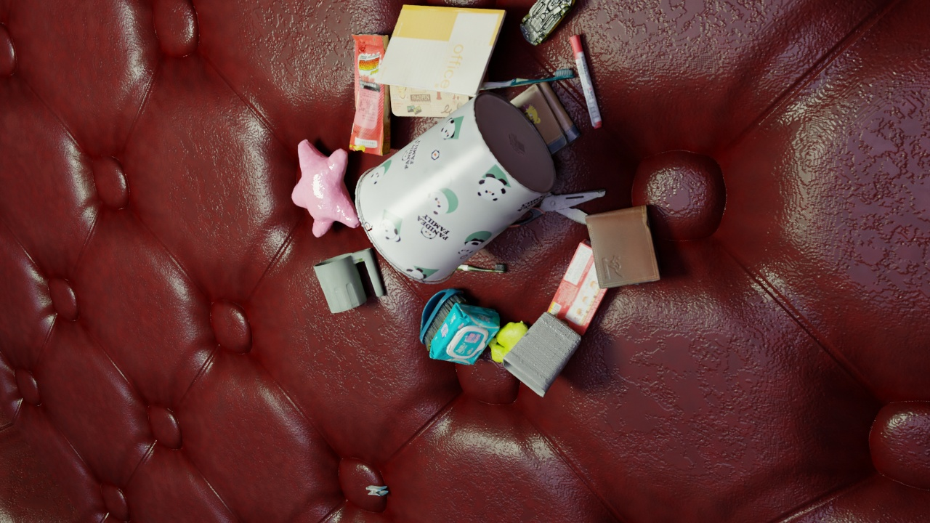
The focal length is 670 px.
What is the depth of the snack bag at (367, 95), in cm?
120.5
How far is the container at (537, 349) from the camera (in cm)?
114.7
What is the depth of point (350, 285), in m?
1.317
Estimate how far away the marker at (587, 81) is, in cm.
103.7
